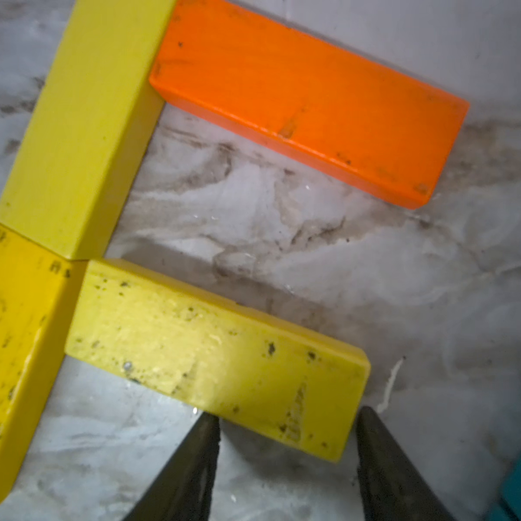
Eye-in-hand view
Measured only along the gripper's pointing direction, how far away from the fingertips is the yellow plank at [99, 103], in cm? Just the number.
3.5
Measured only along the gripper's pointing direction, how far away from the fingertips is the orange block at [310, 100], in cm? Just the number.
3.2
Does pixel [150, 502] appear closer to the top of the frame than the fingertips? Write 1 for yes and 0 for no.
0
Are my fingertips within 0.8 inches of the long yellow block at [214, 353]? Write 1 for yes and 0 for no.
0
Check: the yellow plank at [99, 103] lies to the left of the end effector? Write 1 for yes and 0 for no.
1
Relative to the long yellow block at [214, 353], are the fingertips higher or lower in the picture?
lower
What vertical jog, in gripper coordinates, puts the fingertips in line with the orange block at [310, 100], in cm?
up: 8.8
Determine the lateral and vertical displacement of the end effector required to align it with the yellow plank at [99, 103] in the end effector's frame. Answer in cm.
left: 5.8 / up: 8.7
